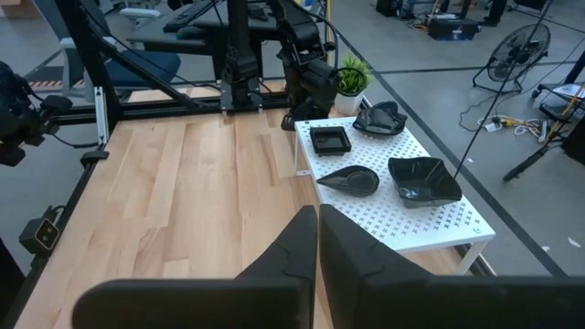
**How far apart are the fingertips and the white perforated stand located at (425, 228)?**
Approx. 35.1 centimeters.

